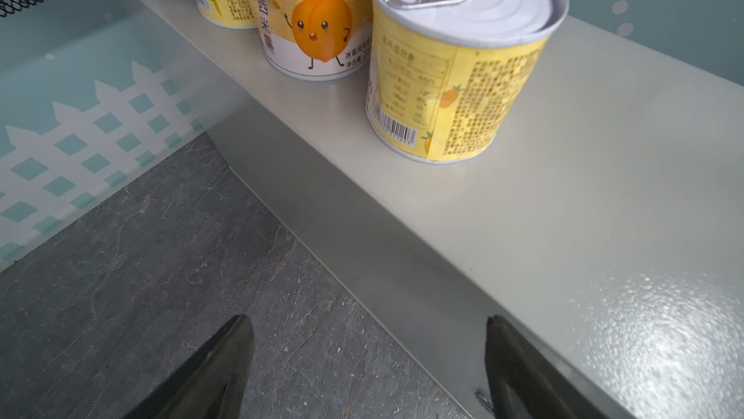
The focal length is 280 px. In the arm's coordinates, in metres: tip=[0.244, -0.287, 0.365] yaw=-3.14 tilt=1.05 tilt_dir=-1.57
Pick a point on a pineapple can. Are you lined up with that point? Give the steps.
Pineapple can: pixel (471, 7)
Going straight down, the gripper lands at: (360, 362)
Offset right in the image: about 0.039 m
Offset up in the image: about 0.095 m
Image right, in the arm's axes = (cos(yaw), sin(yaw)) = (cos(-3.14), sin(-3.14)) = (-1.000, -0.002)
Image up, in the arm's axes = (-sin(yaw), cos(yaw)) = (0.002, -1.000)
Move = offset right * image right + offset up * image up = 0.039 * (-1.000, -0.002) + 0.095 * (0.002, -1.000) = (-0.039, -0.095) m
Target = tip + move = (0.244, -0.287) + (-0.039, -0.095) = (0.205, -0.382) m
Distance to move = sqrt((-0.039)^2 + (-0.095)^2) = 0.103 m
Lined up (within 0.02 m)? 0.103 >= 0.02, so no
